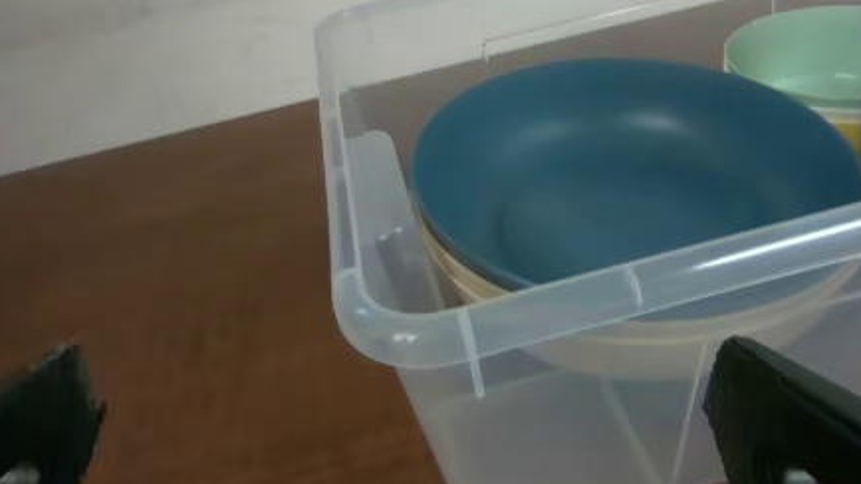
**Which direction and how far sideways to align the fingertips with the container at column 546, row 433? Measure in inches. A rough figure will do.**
right by 2 inches

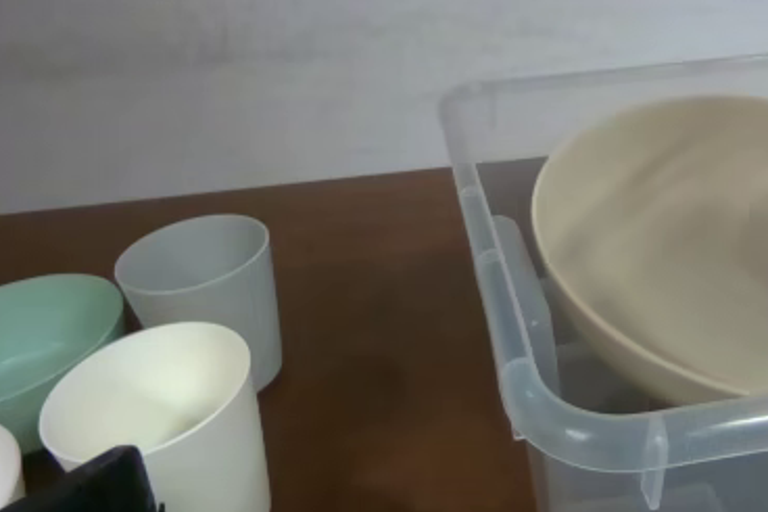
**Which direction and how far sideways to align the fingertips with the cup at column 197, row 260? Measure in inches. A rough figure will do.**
left by 6 inches

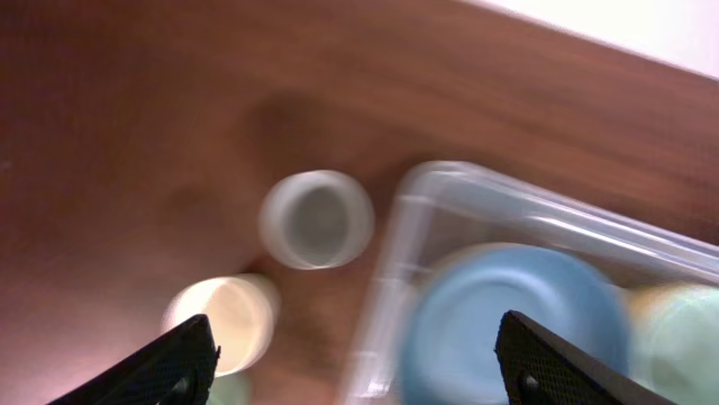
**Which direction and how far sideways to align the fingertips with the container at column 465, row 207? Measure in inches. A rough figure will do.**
right by 4 inches

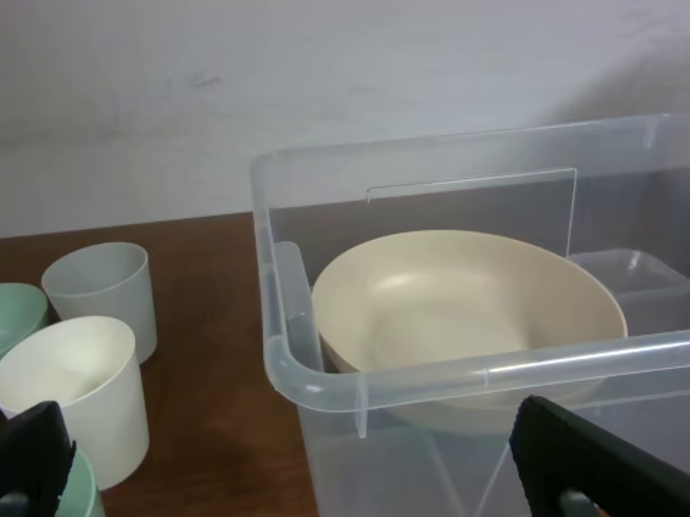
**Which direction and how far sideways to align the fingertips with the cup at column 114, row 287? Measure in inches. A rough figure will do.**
left by 5 inches

